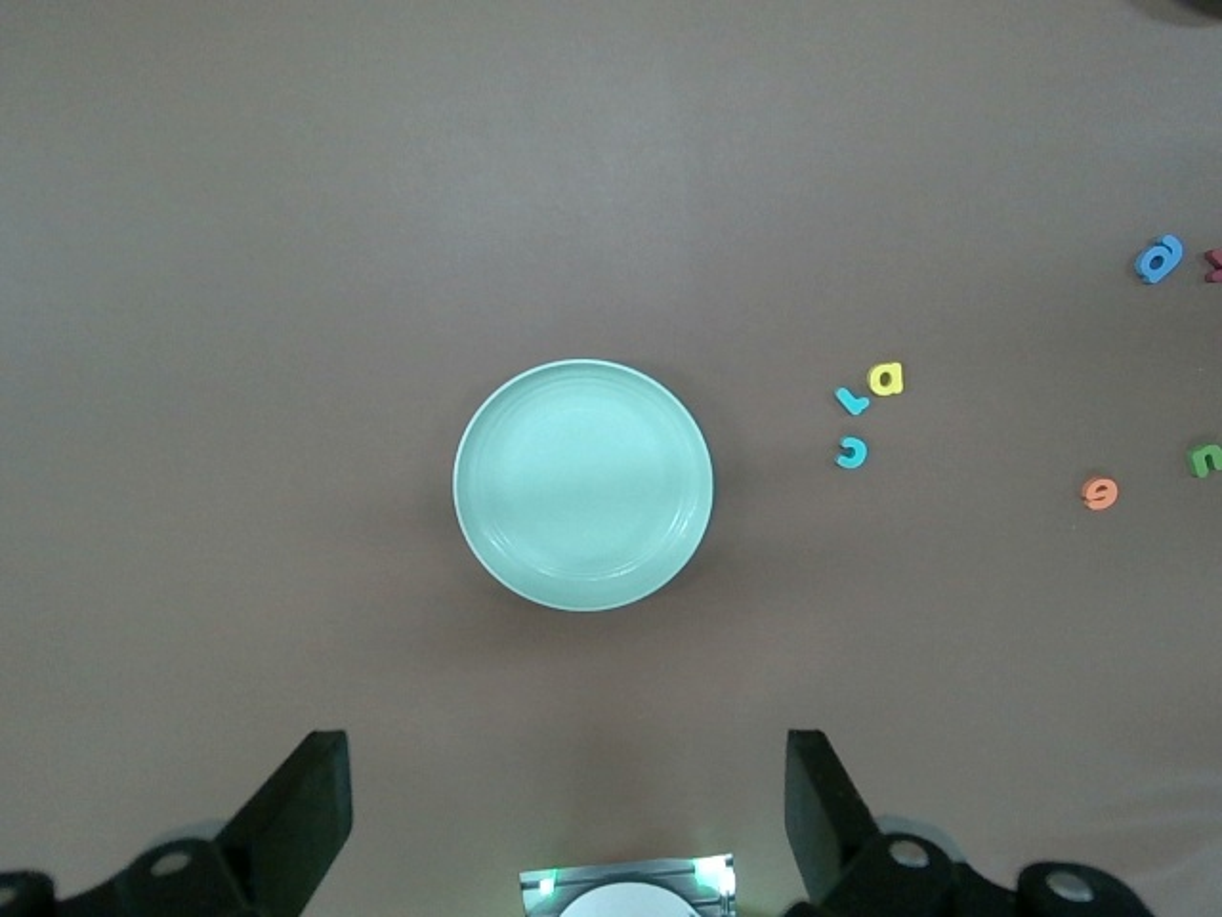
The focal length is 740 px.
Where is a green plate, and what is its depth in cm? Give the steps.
Pixel: (583, 486)
Endpoints: (453, 485), (715, 485)
Size in the image = 715 - 453 = 262 px
Real size ≈ 20.0 cm
Depth = focal length × real size / size in the image = 740 × 20.0 / 262 = 56.5 cm
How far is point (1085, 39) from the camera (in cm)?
52.3
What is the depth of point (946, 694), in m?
0.64
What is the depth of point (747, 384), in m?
0.57
